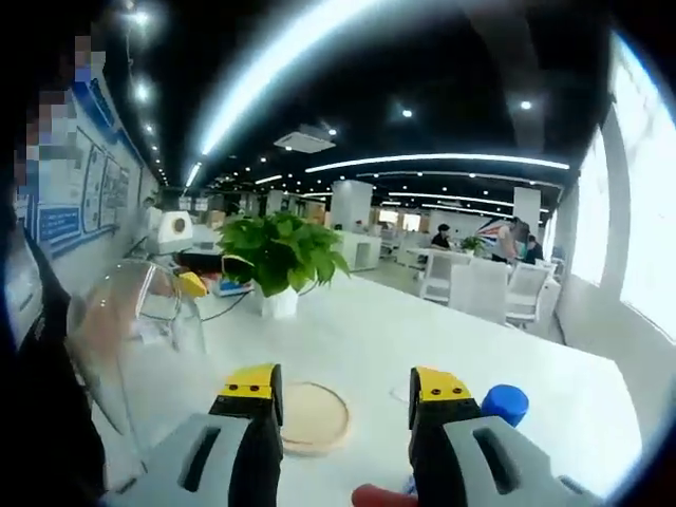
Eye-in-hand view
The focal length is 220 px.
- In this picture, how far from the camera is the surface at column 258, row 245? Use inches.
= 19.7
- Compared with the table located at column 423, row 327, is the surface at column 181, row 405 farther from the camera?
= no
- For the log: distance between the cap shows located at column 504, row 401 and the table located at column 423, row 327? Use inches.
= 23.4
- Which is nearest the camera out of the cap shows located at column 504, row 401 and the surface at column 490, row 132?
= cap shows located at column 504, row 401
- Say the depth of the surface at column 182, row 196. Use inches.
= 168.5
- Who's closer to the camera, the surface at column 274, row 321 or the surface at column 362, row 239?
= surface at column 274, row 321
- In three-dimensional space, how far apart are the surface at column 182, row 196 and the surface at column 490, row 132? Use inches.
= 256.8
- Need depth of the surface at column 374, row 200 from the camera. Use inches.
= 205.5
